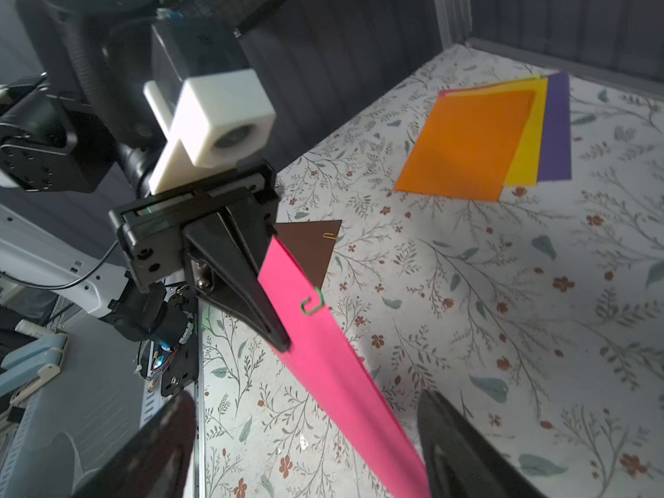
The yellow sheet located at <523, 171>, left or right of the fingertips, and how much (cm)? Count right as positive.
27.9
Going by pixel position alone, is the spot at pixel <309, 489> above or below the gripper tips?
Below.
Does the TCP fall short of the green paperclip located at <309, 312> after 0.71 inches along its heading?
Yes.
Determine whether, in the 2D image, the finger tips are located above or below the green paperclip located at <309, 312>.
Below.
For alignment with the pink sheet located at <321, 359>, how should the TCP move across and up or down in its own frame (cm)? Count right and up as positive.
0.5, -2.5
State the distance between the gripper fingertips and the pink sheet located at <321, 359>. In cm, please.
4.9
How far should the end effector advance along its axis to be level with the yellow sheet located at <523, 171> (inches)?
12.9
